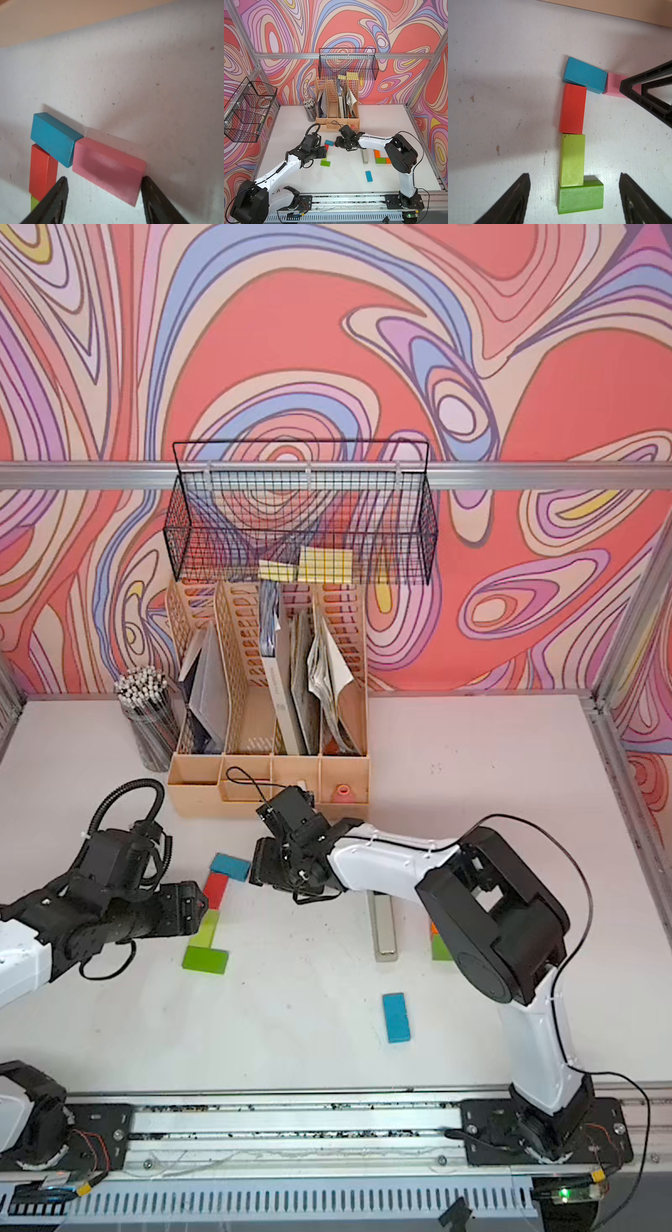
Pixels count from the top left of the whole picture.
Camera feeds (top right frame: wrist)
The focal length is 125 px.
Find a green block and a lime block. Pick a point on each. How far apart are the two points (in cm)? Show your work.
Green block: at (580, 196), depth ≈ 15.6 cm
Lime block: at (571, 160), depth ≈ 15.6 cm
Offset across the image ≈ 4.4 cm
Depth offset = 15.6 − 15.6 = 0.0 cm
Total distance = √(offset across the image² + depth offset²) = √(4.4² + 0.0²) = 4.4 cm
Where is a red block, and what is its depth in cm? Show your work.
Position in the image: (571, 108)
Edge pixels: (561, 108), (584, 110)
Apparent size = √((584 − 561)² + (110 − 108)²) = 23 px
True size ≈ 3.0 cm
Distance = focal length × true size ÷ apparent size = 125 × 3.0 ÷ 23 = 16.3 cm
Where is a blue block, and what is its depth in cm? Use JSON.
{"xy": [584, 75], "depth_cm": 16.8}
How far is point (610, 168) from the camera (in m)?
0.18
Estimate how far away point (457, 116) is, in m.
0.14
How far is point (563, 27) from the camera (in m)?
0.18
